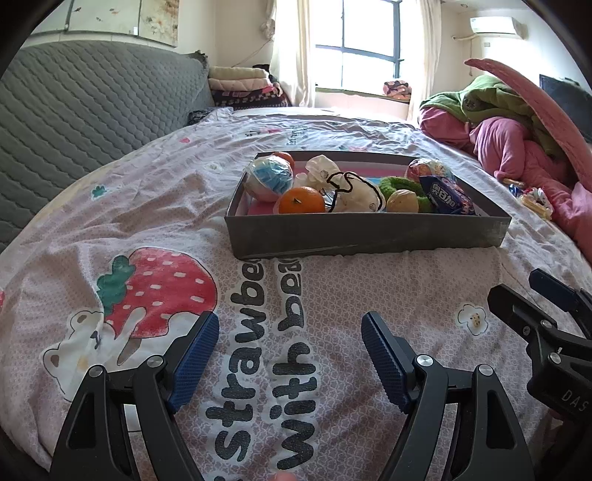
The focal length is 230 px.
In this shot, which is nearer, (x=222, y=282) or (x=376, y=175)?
(x=222, y=282)

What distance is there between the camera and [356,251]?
182mm

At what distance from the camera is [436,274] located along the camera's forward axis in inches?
6.15

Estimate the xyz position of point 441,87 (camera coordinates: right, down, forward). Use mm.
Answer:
(2024, -2260, 1969)

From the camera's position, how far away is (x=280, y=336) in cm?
12.4

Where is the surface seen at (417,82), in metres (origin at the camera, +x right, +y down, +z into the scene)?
(1.606, -2.206, 1.989)

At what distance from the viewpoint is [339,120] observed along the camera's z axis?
0.770 m

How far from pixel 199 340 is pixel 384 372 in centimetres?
8.0

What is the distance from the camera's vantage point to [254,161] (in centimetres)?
22.7

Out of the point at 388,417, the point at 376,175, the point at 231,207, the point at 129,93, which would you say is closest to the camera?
the point at 388,417

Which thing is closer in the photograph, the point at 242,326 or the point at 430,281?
the point at 242,326

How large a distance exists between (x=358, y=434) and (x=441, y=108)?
46.83 inches

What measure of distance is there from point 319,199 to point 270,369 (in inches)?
5.05

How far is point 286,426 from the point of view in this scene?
8.3 centimetres

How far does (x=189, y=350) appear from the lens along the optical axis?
0.079 m

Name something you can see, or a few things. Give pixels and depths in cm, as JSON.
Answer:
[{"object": "blue-and-white ball", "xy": [269, 178], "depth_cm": 20.9}, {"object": "white drawstring pouch", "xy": [355, 194], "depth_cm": 18.1}, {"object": "grey shallow box", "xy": [363, 237], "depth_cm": 17.4}, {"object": "bedsheet", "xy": [155, 207], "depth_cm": 25.1}]

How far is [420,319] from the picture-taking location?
130 millimetres

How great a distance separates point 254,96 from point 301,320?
6.463 ft
